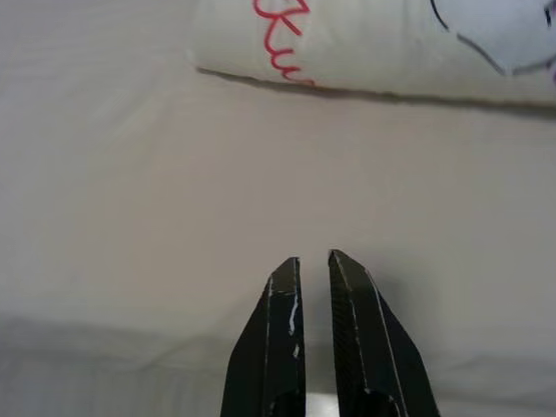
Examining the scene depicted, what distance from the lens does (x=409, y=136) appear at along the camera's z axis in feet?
0.944

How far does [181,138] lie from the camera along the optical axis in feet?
1.072

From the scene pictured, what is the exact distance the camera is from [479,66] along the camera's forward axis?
0.812 ft

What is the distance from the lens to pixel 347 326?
0.266 feet

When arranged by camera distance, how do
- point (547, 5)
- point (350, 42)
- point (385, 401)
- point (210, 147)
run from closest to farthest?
point (385, 401), point (547, 5), point (350, 42), point (210, 147)

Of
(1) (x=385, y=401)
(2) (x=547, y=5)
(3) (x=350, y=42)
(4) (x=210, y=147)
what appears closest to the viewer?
(1) (x=385, y=401)

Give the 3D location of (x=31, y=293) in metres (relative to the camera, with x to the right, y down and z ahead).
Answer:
(-0.175, 0.060, 0.291)

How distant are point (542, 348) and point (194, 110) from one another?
0.289 metres

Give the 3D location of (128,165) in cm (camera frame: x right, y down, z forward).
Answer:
(-11.9, -3.4, 32.5)

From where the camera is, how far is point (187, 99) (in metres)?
0.345

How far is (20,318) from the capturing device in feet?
0.954

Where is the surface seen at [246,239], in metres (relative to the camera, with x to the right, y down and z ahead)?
(-0.021, 0.021, 0.277)

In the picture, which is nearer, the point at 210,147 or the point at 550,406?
the point at 550,406

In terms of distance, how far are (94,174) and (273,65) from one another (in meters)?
0.166

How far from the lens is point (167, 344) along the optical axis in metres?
0.272

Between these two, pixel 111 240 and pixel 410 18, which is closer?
pixel 410 18

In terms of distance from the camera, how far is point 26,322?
0.291 metres

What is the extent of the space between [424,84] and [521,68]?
0.189 ft

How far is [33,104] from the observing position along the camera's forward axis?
381 millimetres

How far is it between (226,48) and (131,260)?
0.174m

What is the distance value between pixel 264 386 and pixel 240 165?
0.795 ft

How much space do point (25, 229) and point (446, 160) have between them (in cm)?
31.4
